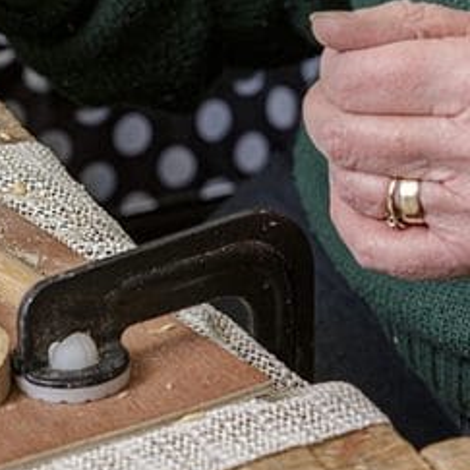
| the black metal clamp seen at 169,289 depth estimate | 101 cm |
